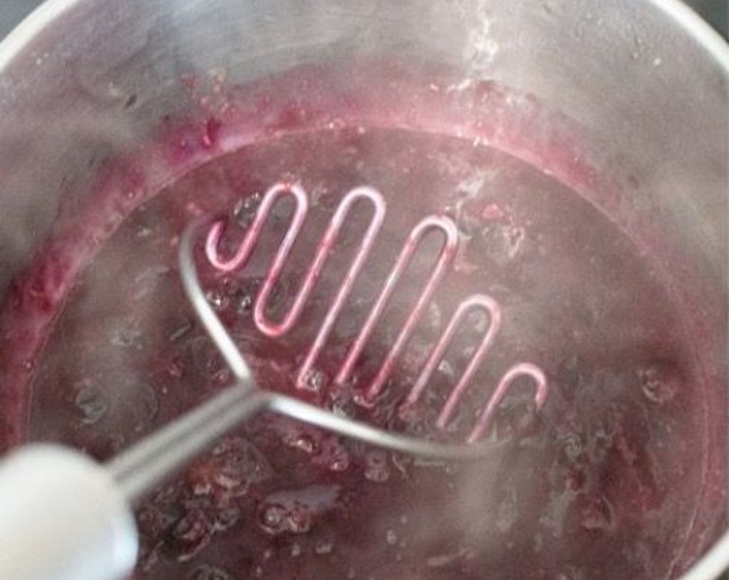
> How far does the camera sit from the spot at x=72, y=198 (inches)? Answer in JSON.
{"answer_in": 20.4}
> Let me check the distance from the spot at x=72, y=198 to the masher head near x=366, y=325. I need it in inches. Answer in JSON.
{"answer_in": 3.3}
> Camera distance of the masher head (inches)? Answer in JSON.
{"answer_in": 19.8}
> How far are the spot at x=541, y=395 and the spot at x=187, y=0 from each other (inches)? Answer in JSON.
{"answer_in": 5.2}
